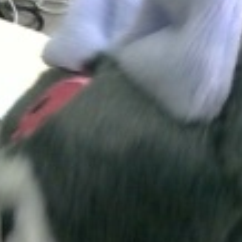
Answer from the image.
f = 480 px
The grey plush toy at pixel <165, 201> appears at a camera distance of 7.8 centimetres.
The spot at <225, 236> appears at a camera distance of 7.9 centimetres.
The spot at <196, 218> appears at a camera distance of 7.7 centimetres.
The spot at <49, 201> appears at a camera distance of 8.2 centimetres.
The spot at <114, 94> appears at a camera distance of 8.6 centimetres.
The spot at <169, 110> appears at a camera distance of 8.1 centimetres.
